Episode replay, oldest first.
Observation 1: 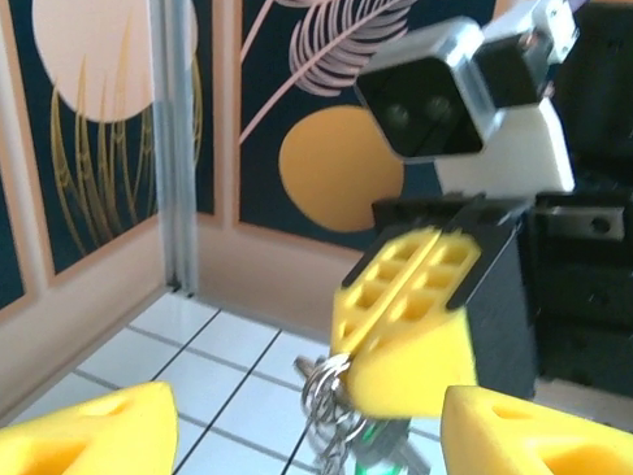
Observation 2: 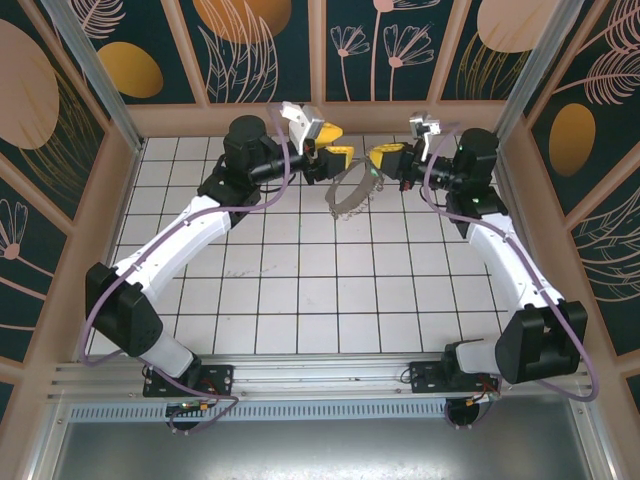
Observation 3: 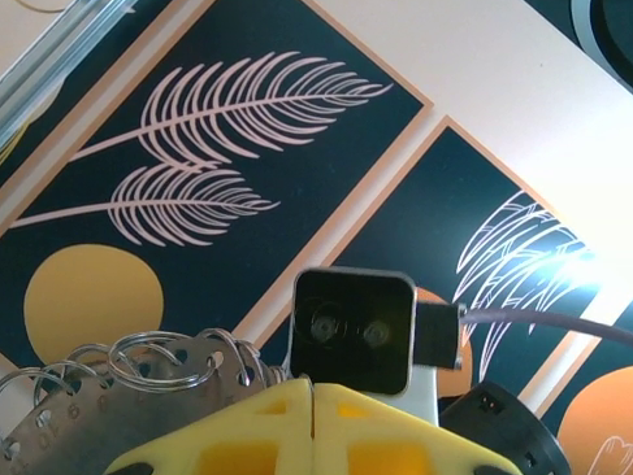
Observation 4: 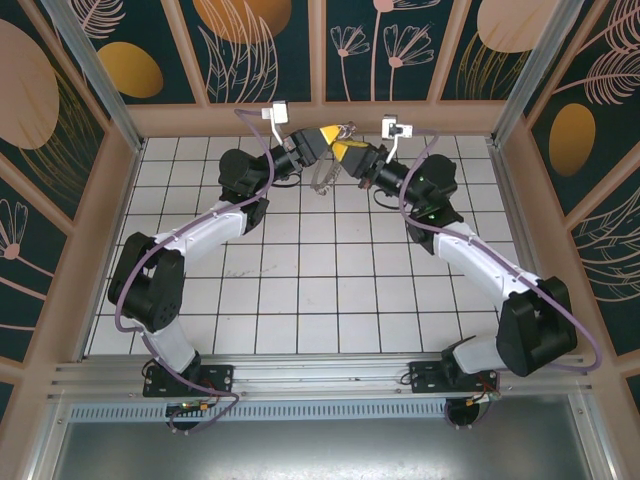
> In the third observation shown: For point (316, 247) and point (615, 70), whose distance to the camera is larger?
Point (615, 70).
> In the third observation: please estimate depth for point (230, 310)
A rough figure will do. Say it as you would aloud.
Six hundred seventy-three millimetres.
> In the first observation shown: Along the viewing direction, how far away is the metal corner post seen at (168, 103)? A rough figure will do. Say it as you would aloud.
Seven hundred twenty-one millimetres.
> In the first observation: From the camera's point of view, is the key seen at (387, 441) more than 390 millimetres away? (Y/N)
N.
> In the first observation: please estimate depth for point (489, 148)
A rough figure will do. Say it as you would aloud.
One hundred ninety-five millimetres.
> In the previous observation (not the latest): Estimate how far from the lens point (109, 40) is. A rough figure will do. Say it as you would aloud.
Six hundred sixty-five millimetres.
